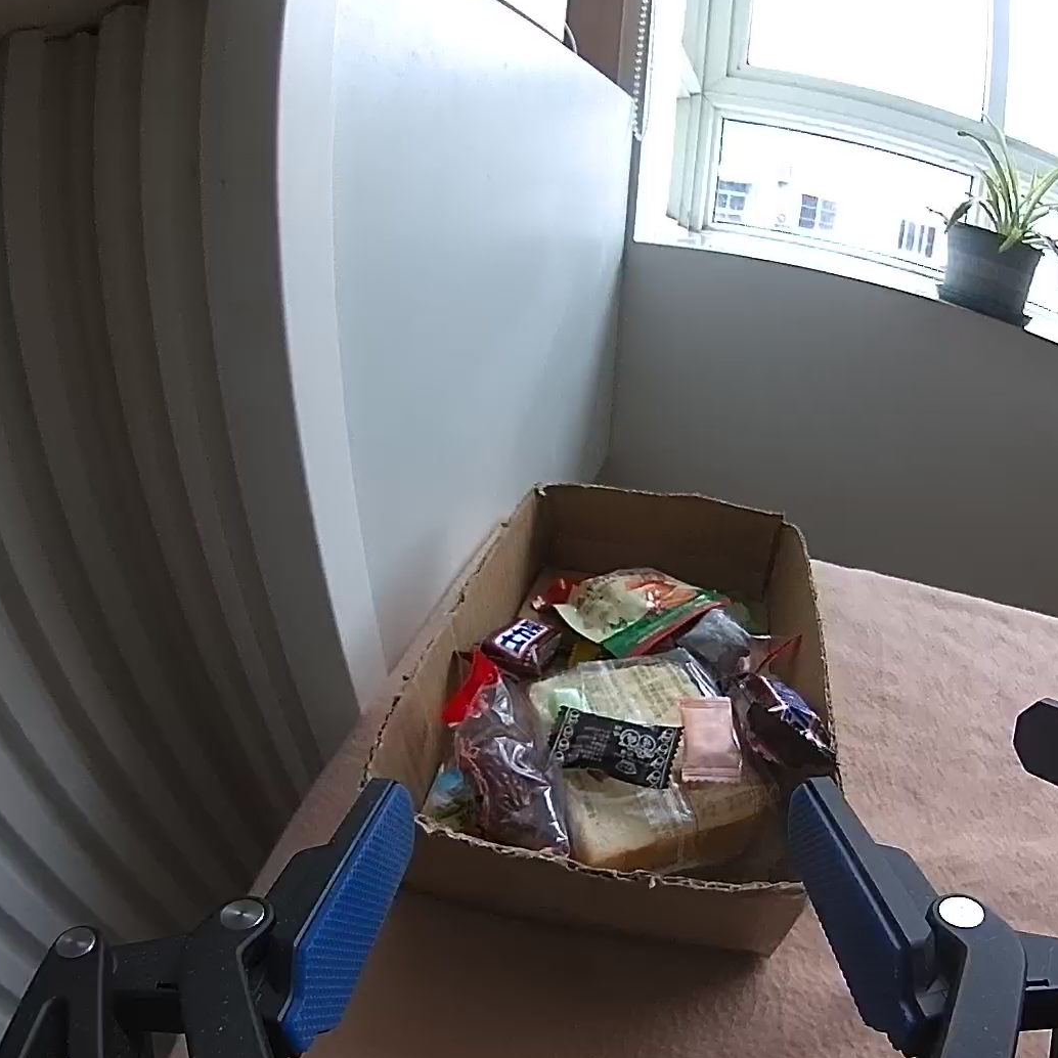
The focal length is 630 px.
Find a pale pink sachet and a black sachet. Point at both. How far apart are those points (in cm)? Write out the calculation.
Pale pink sachet: pixel (706, 744), depth ≈ 23.8 cm
Black sachet: pixel (614, 746), depth ≈ 23.5 cm
Gap in the image plane ≈ 3.6 cm
Depth gap = 23.8 - 23.5 = 0.3 cm
Straight-line distance = sqrt(gap in the image plane^2 + depth gap^2) = sqrt(3.6^2 + 0.3^2) = 3.6 cm
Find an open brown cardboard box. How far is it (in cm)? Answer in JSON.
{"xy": [614, 887], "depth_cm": 18.6}
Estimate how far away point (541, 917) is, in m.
0.219
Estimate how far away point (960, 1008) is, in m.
0.053
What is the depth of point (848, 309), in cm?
68.7
